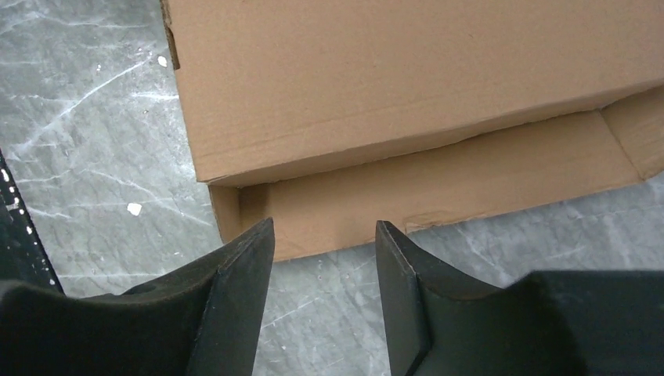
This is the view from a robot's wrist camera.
- Tell me whether the box at 358,102 sits left of the fingers. Answer yes or no.
= No
- How far is it, along the gripper's heading, from the fingertips to the box at 358,102? I need it in cm. Just the number.
= 6.4
